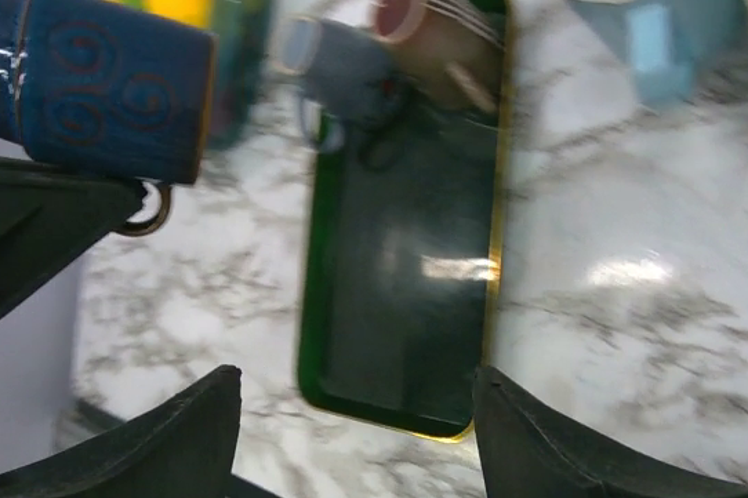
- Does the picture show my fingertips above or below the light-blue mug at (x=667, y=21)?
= below
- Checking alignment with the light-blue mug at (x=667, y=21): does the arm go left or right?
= right
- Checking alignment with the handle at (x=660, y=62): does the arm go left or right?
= right
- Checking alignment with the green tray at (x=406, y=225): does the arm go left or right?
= right
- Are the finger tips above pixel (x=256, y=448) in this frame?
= yes
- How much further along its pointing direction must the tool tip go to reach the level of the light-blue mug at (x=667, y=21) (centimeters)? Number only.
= 15.4
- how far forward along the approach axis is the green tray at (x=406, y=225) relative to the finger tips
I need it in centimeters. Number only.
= 24.0
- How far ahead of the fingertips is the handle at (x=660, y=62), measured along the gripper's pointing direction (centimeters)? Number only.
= 14.0
